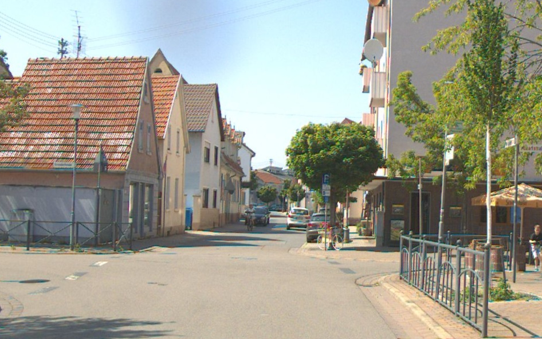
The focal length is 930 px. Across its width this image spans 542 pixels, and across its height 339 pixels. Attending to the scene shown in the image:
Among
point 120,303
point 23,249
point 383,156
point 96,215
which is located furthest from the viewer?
point 383,156

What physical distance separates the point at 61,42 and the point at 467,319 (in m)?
55.1

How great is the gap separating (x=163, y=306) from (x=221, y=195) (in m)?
52.4

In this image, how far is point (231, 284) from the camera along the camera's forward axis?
62.5 ft

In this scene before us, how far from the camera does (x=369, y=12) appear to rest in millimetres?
51277

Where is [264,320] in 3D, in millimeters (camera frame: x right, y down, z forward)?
(-78, 1968, 12686)

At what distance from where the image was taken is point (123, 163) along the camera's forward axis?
38.0 metres

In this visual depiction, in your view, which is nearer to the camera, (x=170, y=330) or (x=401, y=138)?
(x=170, y=330)

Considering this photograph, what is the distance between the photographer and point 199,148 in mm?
57862

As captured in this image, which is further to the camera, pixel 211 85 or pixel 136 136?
pixel 211 85

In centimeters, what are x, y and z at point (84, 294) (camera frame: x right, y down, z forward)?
(-346, 222, 1753)

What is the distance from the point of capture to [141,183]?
41050 millimetres

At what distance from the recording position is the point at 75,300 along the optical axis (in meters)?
16.4

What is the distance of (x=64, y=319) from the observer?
13.5 metres

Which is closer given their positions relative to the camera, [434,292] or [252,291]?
[434,292]

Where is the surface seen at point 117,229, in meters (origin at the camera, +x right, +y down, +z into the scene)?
(-6.03, 2.28, 37.10)

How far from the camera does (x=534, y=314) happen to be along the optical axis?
41.0 ft

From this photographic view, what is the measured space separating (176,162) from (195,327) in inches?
1462

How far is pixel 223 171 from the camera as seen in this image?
227 feet

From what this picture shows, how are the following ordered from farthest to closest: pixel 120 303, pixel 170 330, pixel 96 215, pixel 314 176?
pixel 314 176
pixel 96 215
pixel 120 303
pixel 170 330

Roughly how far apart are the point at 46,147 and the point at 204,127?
18.6 m

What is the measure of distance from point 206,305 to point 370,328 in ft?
13.4

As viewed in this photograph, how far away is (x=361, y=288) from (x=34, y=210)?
62.2 ft
